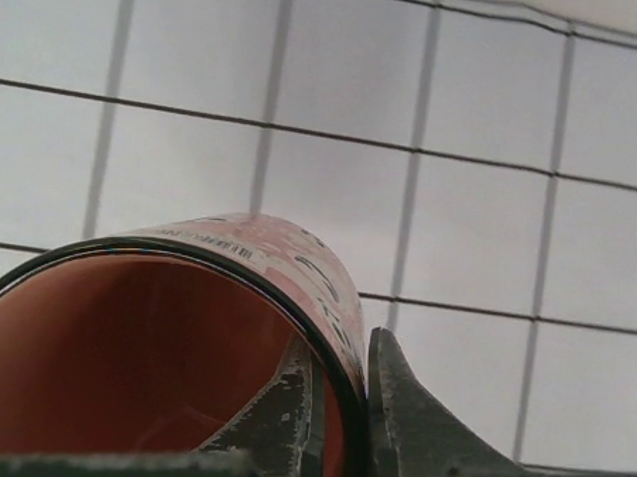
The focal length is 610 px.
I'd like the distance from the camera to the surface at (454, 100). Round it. roughly 34 cm
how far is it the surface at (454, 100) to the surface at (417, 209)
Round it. roughly 7 cm
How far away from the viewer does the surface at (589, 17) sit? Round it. roughly 35 cm
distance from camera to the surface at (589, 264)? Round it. roughly 34 cm
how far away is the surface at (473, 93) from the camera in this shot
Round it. roughly 34 cm
